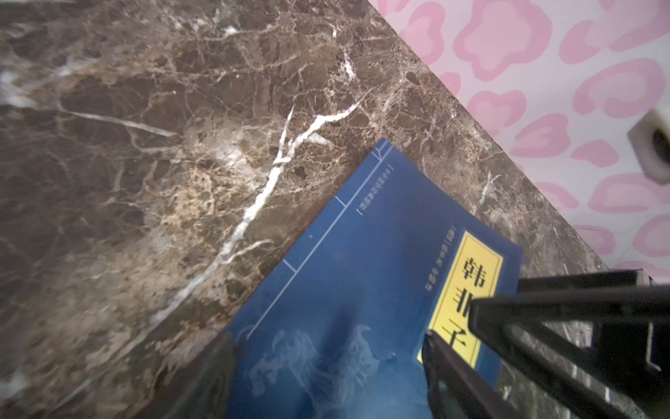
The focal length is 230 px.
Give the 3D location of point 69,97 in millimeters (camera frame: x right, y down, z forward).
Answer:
(-126, -51, 114)

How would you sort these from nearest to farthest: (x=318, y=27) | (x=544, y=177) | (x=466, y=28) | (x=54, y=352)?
(x=54, y=352) < (x=318, y=27) < (x=466, y=28) < (x=544, y=177)

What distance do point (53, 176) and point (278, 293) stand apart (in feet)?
0.360

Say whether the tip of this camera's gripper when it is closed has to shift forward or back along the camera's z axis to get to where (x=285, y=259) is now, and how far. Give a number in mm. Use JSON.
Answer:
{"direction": "forward", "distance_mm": 29}

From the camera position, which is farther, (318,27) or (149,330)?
(318,27)

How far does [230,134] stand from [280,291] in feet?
0.297

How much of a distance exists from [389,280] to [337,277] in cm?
3.3

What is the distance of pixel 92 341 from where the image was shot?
3.57 inches

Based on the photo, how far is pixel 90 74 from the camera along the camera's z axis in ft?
0.397

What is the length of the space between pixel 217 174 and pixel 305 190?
5.1 centimetres

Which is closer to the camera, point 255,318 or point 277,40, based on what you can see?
point 255,318

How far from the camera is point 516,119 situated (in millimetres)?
299

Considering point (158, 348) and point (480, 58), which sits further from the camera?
point (480, 58)

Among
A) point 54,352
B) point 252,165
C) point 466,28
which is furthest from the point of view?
point 466,28

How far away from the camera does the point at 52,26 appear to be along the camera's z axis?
0.122 metres

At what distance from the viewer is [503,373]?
16.5cm

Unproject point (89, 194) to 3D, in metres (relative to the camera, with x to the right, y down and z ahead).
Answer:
(-0.107, -0.006, 0.105)

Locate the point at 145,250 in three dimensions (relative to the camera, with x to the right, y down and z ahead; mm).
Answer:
(-82, 18, 106)

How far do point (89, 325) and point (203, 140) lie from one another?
92mm

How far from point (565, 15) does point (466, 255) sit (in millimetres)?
256

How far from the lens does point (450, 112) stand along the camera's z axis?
249 millimetres

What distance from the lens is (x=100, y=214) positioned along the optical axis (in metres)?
0.104

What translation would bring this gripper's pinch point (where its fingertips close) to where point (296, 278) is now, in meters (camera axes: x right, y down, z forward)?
(-0.015, -0.017, 0.027)

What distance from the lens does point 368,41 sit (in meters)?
0.230

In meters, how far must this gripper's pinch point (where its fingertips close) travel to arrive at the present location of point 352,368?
0.033

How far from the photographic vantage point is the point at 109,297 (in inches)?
3.80

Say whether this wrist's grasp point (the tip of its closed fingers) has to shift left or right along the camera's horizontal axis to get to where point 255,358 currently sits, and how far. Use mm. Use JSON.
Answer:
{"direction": "left", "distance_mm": 30}
